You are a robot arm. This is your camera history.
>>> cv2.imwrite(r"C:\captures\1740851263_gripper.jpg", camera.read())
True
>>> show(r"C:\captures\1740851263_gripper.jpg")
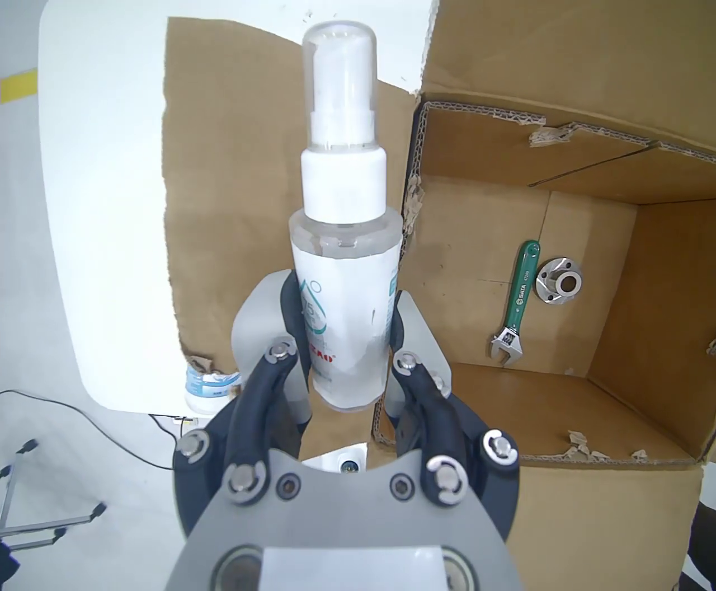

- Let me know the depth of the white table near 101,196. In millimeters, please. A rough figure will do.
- 326 mm.
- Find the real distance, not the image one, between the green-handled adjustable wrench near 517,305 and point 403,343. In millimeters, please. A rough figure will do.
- 288 mm.
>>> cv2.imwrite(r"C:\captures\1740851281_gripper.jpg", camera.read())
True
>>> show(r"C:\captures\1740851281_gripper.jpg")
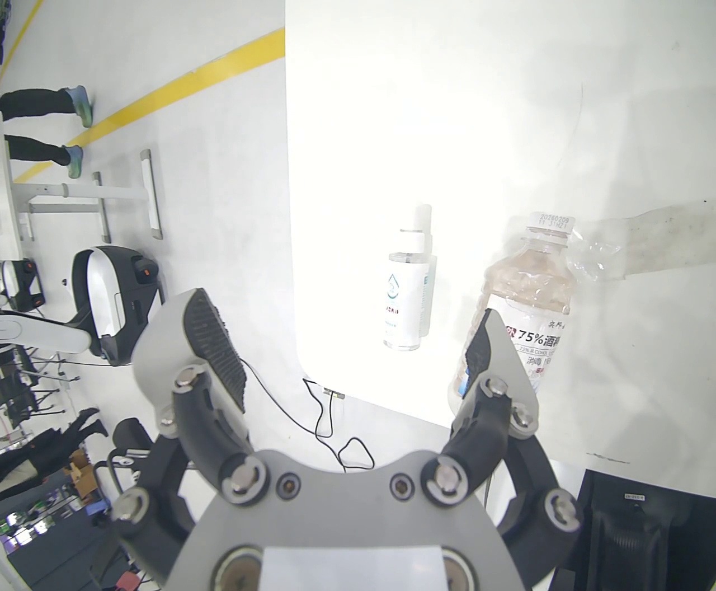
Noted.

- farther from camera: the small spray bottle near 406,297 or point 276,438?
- Point 276,438.
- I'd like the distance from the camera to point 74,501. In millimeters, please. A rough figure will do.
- 3876 mm.
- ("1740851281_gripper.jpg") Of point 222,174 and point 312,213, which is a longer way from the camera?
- Point 222,174.
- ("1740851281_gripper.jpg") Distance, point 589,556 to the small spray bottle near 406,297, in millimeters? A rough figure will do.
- 824 mm.
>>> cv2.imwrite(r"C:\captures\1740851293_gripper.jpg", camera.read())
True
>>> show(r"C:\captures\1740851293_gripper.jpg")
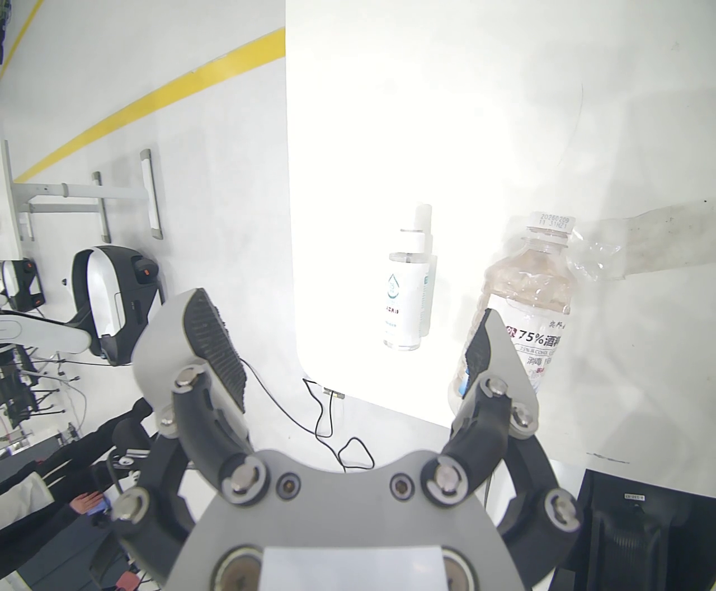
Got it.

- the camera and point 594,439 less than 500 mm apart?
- Yes.
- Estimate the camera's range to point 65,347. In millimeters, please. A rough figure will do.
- 1367 mm.
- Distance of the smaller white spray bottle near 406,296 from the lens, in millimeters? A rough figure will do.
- 252 mm.
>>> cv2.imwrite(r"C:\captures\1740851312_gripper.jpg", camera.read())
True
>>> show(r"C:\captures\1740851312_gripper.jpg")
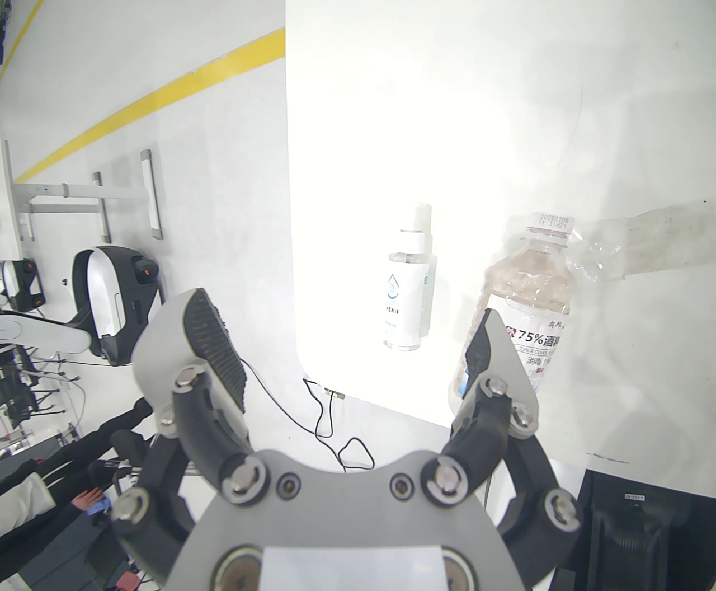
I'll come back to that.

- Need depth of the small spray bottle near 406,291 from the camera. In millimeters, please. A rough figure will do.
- 251 mm.
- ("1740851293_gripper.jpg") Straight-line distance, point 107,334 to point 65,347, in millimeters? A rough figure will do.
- 217 mm.
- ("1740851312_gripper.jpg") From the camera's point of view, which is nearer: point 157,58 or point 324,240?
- Point 324,240.
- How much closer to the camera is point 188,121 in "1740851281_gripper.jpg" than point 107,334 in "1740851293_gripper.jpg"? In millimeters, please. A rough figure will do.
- 209 mm.
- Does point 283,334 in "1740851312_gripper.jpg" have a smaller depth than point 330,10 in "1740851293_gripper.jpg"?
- No.
